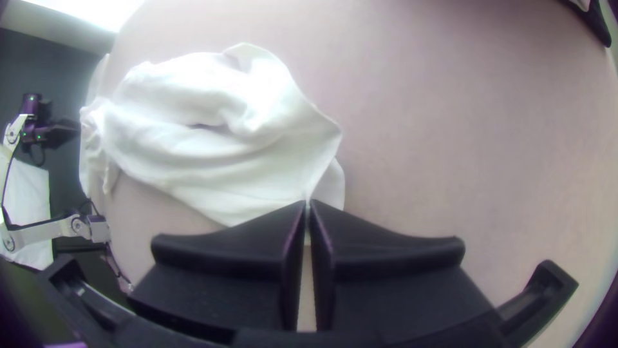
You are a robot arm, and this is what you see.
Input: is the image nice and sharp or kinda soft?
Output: It's a bit soft and hazy, with little fine detail on the cloth.
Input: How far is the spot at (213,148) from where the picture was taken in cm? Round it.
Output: Approximately 15 centimeters.
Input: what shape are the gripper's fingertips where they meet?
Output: They taper to narrow points that meet in the middle.
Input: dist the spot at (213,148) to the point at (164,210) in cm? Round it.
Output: Approximately 16 centimeters.
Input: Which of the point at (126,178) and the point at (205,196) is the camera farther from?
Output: The point at (126,178).
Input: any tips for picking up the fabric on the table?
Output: Pinch a raised fold or loose edge, then lift slowly so it doesn't slip out.
